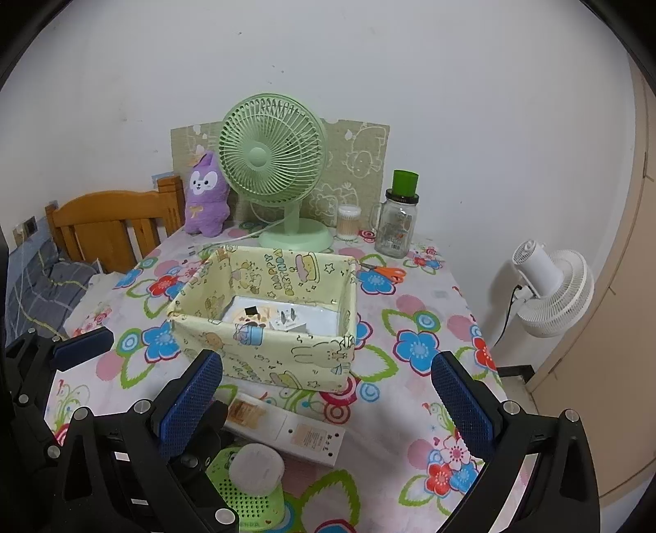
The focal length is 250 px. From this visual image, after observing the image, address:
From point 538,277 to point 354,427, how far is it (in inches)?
24.40

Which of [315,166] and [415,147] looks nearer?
[315,166]

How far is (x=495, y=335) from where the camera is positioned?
2.239 feet

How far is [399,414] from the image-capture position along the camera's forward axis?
253 mm

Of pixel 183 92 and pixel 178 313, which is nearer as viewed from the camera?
pixel 178 313

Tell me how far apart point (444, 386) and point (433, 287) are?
403 mm

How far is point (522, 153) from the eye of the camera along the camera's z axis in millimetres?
480

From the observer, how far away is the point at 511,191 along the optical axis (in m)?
0.55

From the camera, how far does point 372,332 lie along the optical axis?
0.36 meters

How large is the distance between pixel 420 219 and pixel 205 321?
598 mm

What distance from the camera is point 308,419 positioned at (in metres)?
0.23

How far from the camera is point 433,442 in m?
0.22

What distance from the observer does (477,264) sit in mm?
696

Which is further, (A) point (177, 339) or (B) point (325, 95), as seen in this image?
(B) point (325, 95)

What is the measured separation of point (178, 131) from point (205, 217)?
11.52 inches

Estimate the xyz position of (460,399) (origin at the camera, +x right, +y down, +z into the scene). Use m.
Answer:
(0.050, 0.044, 0.077)

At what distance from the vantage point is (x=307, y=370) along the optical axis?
244mm

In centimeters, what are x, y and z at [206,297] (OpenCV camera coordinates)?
(-15.6, 2.1, 30.1)

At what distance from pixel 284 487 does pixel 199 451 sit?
16.1cm

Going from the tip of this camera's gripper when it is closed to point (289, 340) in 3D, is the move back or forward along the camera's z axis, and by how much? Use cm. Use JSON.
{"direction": "forward", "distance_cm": 8.9}

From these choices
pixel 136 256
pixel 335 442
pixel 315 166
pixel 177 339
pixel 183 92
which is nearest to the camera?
pixel 335 442

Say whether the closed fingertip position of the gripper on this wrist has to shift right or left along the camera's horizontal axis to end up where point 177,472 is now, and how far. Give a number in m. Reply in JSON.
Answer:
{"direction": "left", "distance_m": 0.057}

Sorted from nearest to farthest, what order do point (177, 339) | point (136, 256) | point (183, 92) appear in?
point (177, 339) → point (183, 92) → point (136, 256)

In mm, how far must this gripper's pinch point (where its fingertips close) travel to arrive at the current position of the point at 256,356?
134

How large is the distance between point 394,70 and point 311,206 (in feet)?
1.39

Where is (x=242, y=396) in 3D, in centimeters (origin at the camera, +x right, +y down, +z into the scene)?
(-8.9, 12.4, 24.1)

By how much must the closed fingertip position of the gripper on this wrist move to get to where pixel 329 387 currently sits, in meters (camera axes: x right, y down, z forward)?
(0.003, 0.079, 0.129)
